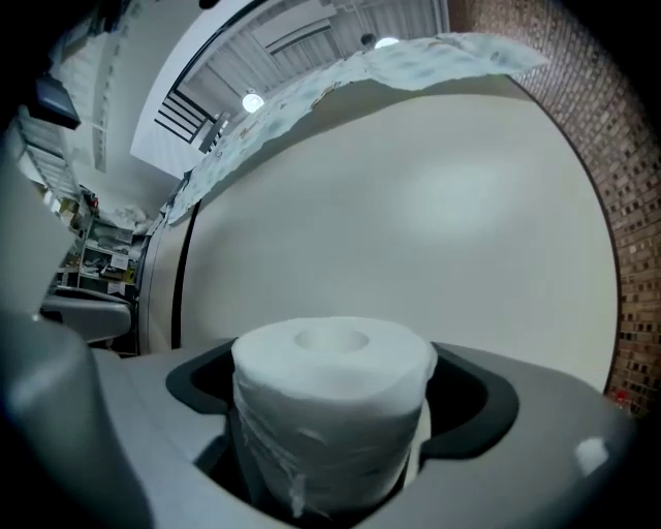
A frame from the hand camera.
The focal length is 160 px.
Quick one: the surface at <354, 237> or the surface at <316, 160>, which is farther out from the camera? the surface at <316, 160>
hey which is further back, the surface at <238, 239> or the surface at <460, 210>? the surface at <238, 239>
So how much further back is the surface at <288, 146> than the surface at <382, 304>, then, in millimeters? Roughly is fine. 111 millimetres
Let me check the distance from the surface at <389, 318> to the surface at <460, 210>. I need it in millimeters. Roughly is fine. 105 millimetres
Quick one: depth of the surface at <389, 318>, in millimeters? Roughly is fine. 115 millimetres
